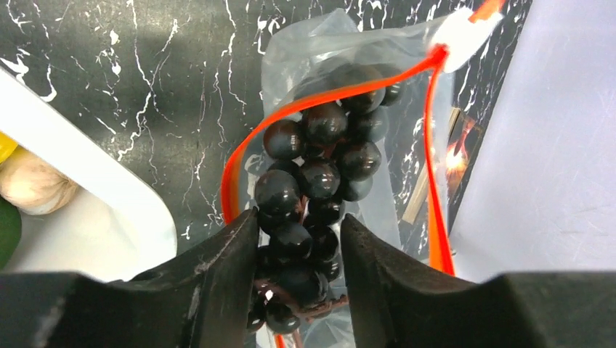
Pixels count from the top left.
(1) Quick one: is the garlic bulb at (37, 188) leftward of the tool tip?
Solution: Yes
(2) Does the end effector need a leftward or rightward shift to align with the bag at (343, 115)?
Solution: Right
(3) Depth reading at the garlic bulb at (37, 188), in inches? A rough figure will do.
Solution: ~8 inches
